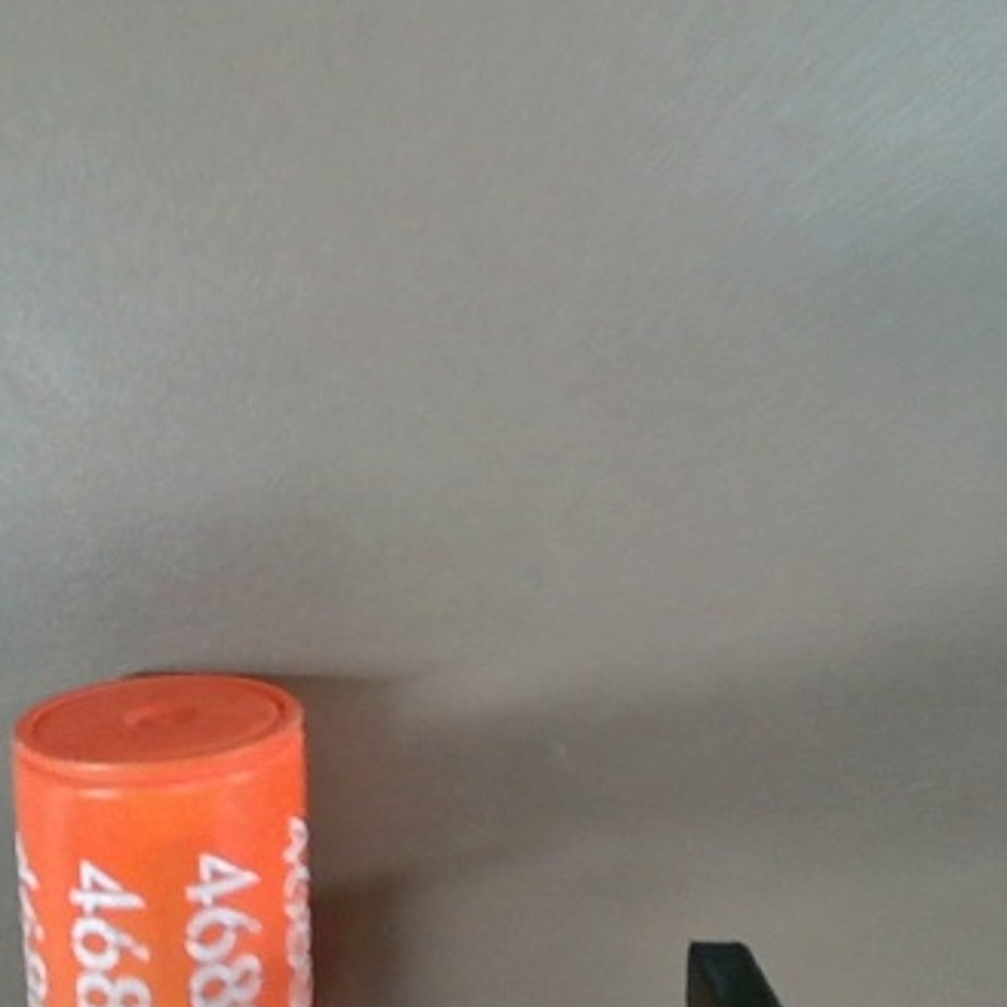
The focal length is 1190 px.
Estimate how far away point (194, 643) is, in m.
0.215
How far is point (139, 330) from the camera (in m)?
0.206
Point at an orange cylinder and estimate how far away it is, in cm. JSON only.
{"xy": [158, 787], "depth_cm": 17.9}
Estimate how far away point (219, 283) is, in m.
0.204
